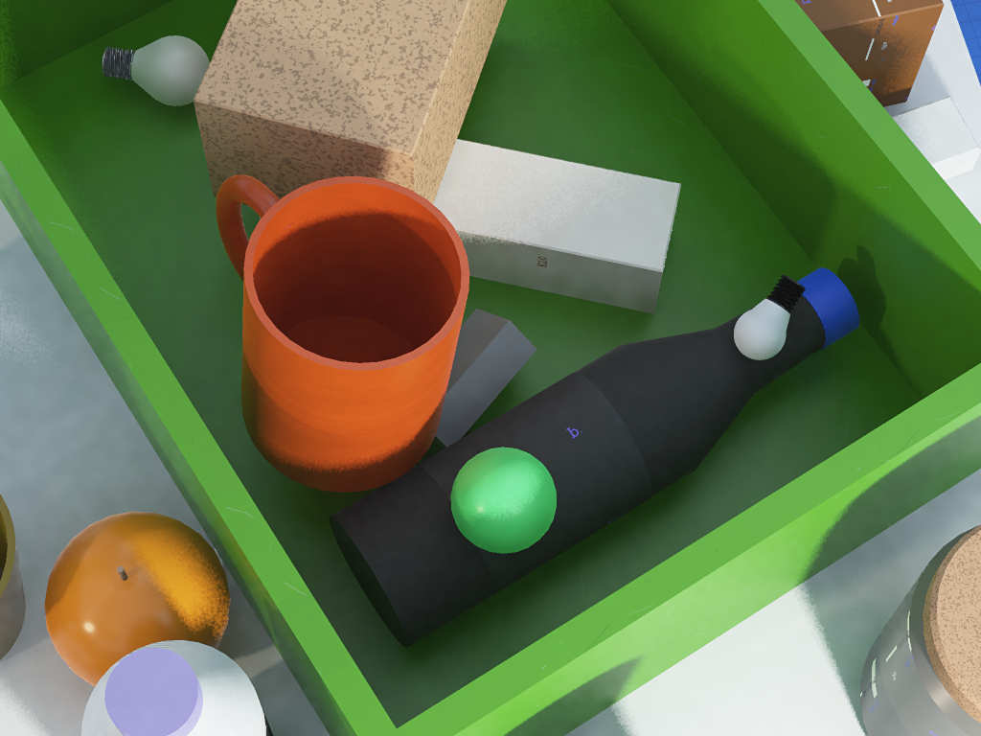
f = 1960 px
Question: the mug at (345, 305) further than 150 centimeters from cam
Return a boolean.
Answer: false

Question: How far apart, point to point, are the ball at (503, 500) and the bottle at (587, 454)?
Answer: 6.1 centimeters

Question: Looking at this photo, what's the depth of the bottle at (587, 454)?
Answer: 76.5 centimeters

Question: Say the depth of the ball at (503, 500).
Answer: 71.7 centimeters

